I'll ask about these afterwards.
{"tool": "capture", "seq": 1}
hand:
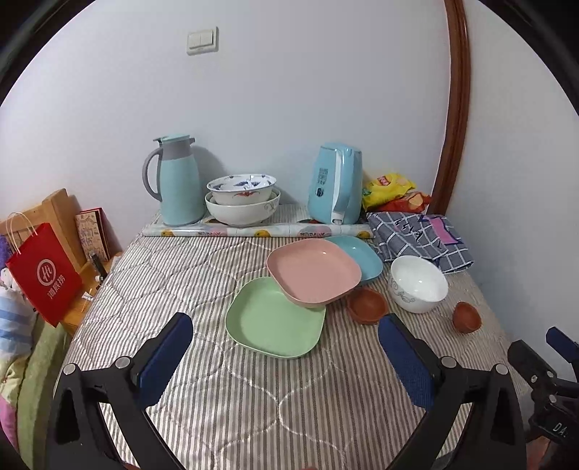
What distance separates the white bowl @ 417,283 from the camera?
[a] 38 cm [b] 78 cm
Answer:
a
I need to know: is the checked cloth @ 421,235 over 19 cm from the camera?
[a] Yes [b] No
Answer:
a
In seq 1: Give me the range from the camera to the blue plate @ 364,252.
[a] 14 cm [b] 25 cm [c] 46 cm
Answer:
c
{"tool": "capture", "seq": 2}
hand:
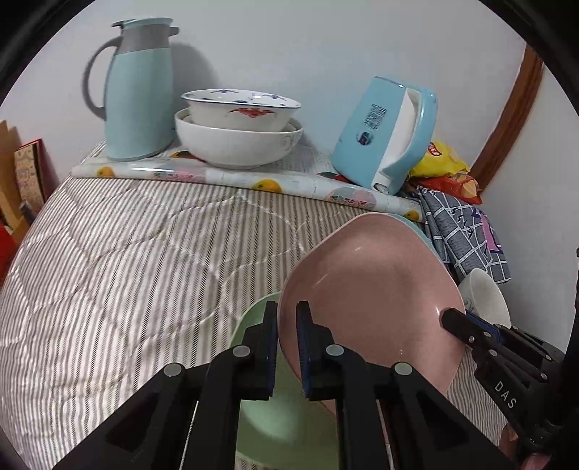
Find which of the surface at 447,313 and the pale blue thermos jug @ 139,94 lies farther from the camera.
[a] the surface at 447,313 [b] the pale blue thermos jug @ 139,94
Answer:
b
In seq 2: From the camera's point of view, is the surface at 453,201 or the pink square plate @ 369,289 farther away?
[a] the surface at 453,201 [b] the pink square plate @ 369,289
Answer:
a
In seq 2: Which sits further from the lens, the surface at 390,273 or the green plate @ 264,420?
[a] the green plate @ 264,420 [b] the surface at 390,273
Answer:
b
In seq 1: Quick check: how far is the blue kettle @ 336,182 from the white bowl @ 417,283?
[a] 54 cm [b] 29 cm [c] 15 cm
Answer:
b
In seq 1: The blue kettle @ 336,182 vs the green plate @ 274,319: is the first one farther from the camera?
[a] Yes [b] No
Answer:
a
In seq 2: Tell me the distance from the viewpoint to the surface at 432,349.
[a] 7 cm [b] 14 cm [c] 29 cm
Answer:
b
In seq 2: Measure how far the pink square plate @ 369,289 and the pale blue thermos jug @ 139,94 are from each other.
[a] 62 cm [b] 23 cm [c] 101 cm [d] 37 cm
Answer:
d
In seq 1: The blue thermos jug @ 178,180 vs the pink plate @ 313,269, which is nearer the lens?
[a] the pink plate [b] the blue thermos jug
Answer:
a
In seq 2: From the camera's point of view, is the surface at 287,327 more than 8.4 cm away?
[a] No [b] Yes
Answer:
b
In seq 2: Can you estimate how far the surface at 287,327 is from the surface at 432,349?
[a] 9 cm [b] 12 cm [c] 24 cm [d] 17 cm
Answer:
b
